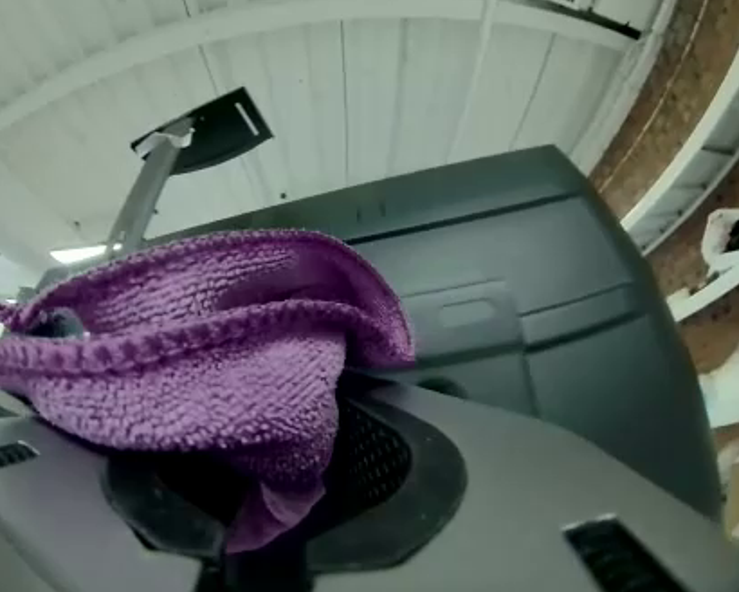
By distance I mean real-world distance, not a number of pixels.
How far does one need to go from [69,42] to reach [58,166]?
109.2cm

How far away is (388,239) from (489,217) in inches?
4.38

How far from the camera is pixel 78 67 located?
1.638 feet

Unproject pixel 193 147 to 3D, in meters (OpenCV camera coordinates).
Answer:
(-0.300, -0.254, 0.360)

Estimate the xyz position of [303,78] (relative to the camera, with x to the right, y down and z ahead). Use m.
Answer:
(-0.289, -1.123, 1.107)

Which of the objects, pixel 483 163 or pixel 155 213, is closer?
pixel 483 163

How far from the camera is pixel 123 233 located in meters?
0.207

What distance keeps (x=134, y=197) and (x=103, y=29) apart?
4.896ft

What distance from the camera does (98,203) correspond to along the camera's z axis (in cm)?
148.3

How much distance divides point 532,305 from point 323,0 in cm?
124.1

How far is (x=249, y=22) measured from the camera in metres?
0.669

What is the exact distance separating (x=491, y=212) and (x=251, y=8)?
1.245 m

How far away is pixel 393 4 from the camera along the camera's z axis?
2.426 ft

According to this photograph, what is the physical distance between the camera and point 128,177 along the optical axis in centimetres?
137.0

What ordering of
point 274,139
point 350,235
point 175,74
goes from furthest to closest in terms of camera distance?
point 274,139 → point 175,74 → point 350,235

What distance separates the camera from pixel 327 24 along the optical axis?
87.5 cm

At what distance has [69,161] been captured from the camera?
104.3 cm

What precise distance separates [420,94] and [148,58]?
4.777 ft

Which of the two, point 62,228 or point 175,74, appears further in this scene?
point 62,228

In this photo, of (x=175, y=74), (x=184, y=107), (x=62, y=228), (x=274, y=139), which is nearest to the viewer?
(x=175, y=74)

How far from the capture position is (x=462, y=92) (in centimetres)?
135.9

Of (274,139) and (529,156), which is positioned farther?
(274,139)

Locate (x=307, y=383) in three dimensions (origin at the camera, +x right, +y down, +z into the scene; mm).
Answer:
(-16, 25, 75)
